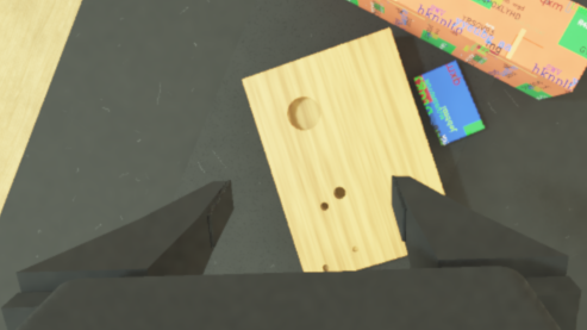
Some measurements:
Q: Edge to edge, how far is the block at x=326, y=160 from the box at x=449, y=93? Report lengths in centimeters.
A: 0.8
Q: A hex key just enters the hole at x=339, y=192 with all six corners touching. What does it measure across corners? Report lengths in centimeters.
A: 1.1
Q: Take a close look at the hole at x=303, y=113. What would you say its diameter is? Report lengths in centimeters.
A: 3.1
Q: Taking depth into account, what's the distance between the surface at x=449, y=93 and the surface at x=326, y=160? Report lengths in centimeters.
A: 12.9
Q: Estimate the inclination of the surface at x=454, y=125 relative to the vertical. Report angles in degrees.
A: 90
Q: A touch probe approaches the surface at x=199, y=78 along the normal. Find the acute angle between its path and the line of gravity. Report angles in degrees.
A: 0
